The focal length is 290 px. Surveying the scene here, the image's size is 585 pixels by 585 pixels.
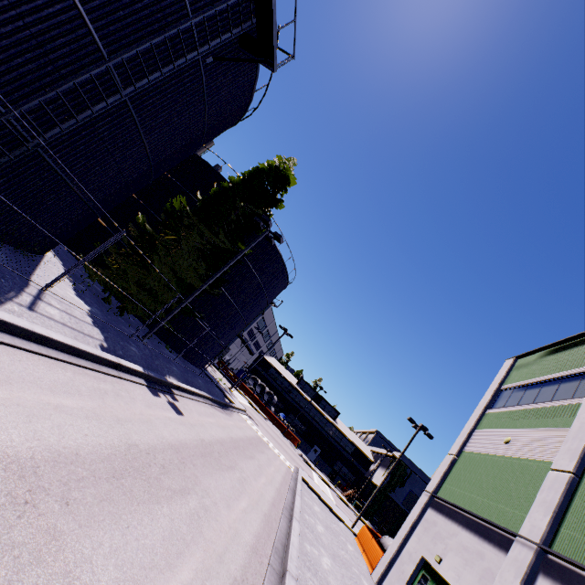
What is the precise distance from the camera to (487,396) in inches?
714

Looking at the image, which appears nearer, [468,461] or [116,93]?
[116,93]

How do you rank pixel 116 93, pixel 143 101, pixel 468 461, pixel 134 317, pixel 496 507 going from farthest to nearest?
pixel 134 317, pixel 468 461, pixel 496 507, pixel 143 101, pixel 116 93

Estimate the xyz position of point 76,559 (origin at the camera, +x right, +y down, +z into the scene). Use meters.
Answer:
(-2.50, 3.09, 3.38)

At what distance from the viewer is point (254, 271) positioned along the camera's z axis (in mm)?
25609

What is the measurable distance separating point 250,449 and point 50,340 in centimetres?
1355

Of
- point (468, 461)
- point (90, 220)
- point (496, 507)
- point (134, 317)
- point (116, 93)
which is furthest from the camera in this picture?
point (134, 317)

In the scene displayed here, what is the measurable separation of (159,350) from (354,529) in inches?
832

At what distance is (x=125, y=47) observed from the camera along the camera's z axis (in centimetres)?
864

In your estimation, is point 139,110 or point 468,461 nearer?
point 139,110

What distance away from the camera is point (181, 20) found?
9281 millimetres

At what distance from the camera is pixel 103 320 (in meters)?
12.8

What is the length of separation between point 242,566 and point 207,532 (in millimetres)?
1040

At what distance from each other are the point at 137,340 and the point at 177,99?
10.9m

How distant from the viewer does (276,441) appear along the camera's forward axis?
33.4m

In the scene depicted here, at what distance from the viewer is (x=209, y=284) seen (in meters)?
19.2

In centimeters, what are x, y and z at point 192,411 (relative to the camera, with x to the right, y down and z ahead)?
(-450, 537, 1316)

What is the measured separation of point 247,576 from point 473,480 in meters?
12.6

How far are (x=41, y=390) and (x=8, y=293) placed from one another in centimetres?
391

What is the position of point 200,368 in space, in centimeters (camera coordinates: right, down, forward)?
(-880, 731, 2803)

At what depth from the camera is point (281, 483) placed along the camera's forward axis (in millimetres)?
16438

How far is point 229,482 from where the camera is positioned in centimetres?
972

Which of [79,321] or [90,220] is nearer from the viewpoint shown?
[79,321]
